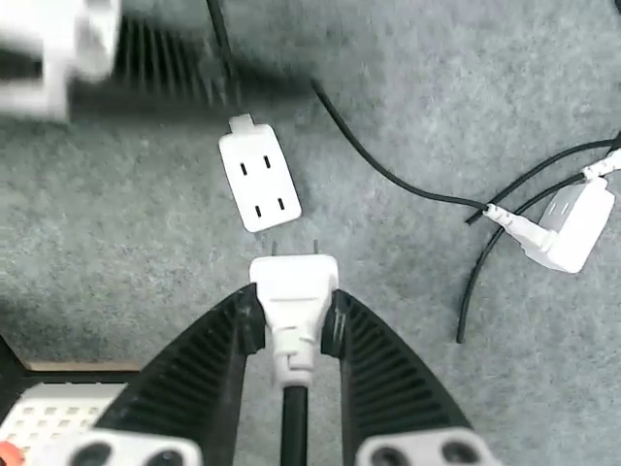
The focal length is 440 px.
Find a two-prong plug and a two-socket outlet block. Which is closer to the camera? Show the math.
Two-prong plug: pixel (293, 282), depth ≈ 12.0 cm
Two-socket outlet block: pixel (259, 181), depth ≈ 21.7 cm
Depths: 12.0 < 21.7
Closer: two-prong plug
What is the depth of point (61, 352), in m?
0.242
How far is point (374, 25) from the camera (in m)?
0.227
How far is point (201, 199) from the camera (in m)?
0.234
